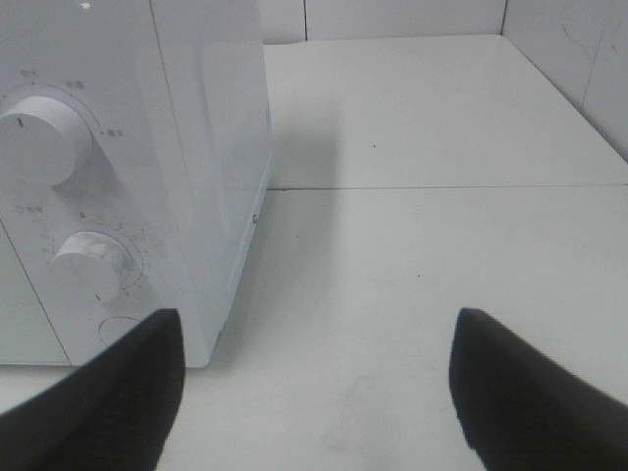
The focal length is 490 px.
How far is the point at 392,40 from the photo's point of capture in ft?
3.51

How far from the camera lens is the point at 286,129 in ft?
2.25

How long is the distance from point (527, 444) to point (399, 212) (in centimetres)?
42.1

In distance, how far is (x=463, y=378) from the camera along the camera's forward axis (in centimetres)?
11.0

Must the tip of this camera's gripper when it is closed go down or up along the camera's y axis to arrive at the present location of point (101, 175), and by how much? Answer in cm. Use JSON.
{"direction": "up", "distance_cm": 5.1}

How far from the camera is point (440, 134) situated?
2.143 feet

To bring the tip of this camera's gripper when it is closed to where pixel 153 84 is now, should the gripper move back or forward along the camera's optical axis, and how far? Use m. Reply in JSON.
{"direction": "forward", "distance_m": 0.112}

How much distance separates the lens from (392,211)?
502 mm

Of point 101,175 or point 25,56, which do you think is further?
point 101,175

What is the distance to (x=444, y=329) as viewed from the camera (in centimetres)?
36.4

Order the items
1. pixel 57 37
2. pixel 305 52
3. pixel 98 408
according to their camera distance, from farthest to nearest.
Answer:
pixel 305 52 > pixel 57 37 > pixel 98 408

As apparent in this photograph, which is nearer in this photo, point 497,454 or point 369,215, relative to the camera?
point 497,454

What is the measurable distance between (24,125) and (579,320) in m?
0.38

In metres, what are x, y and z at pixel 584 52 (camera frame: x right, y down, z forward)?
(0.372, -0.225, 0.681)

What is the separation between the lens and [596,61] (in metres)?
0.65

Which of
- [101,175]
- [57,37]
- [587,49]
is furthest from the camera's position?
[587,49]

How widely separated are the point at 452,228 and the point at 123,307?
31.0 cm

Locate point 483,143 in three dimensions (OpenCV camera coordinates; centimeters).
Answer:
(21.4, -9.1, 62.3)

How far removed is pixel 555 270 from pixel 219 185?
11.37 inches

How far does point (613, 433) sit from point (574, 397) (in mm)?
11

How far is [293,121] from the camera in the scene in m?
0.71

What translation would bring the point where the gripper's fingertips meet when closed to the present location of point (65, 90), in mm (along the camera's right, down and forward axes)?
(-112, -87, 101)

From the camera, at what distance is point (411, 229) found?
0.47 meters

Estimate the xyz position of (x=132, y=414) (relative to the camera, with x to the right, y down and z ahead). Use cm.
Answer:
(-3.3, 3.6, 9.0)

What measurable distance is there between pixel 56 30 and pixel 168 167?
3.00 inches

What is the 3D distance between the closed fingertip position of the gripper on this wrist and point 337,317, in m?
0.26
